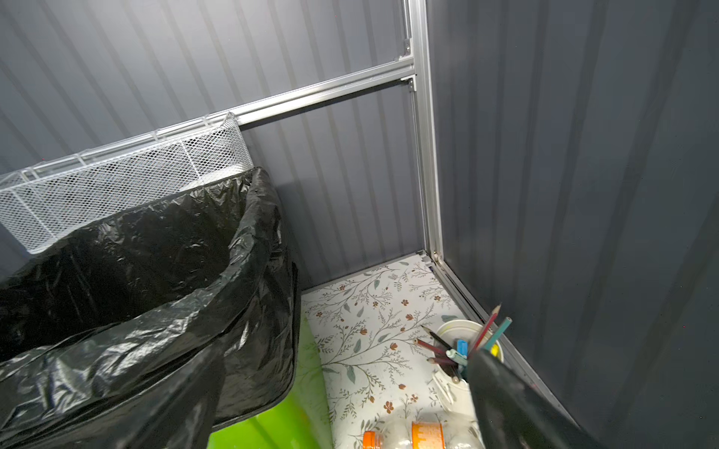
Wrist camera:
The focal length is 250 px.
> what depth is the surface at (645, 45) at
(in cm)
Maybe 19.0 cm.
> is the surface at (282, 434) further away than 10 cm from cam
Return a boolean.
true
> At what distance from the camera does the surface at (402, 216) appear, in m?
It's 0.688 m away.
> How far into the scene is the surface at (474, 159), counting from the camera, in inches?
Somewhere near 17.5 in.
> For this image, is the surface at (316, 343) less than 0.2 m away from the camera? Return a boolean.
false
